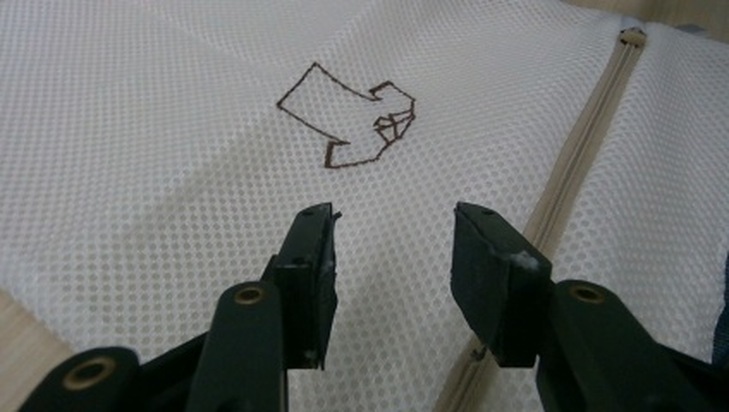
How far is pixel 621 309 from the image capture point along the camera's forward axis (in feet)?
0.203

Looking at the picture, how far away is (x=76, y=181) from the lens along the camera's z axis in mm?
162

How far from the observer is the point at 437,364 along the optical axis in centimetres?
12.8

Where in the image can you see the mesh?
(172, 129)

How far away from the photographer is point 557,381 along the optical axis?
6.5 centimetres

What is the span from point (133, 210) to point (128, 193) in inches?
0.41

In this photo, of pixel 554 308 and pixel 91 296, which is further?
pixel 91 296

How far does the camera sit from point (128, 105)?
0.611 ft

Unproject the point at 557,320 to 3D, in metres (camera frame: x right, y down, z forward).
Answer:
(0.033, 0.019, 0.063)

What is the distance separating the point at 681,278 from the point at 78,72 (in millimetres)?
296

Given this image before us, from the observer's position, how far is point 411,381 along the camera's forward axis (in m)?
0.127

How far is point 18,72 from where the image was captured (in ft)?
0.633

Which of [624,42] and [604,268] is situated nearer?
[604,268]

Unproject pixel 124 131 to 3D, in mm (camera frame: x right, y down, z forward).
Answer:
(-115, -36, 177)

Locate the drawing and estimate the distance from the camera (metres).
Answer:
(348, 117), 0.187 metres

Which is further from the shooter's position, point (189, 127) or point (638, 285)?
point (189, 127)

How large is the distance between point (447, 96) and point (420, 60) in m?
0.030

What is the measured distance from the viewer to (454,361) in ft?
0.420

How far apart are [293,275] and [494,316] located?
4.1 cm
